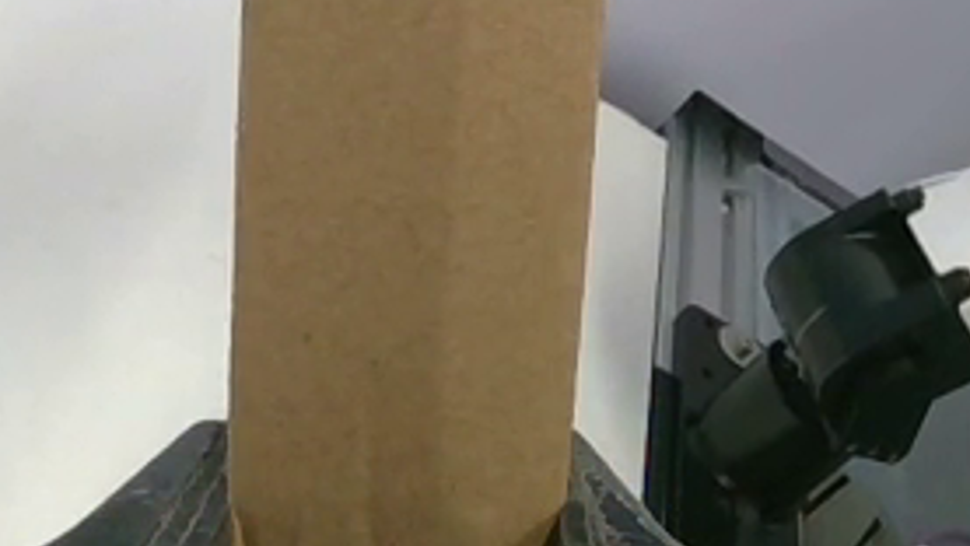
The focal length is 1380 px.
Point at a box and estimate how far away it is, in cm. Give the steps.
Position in the image: (411, 141)
Opposite edges: (232, 398), (572, 405)
Size in the image = √((572 - 232)² + (405 - 398)²) = 340 px
Actual size ≈ 2.9 cm
Depth = focal length × actual size / size in the image = 1380 × 2.9 / 340 = 11.8 cm
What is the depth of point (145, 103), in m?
0.607
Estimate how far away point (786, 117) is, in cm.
86.8
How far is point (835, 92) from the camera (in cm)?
85.1
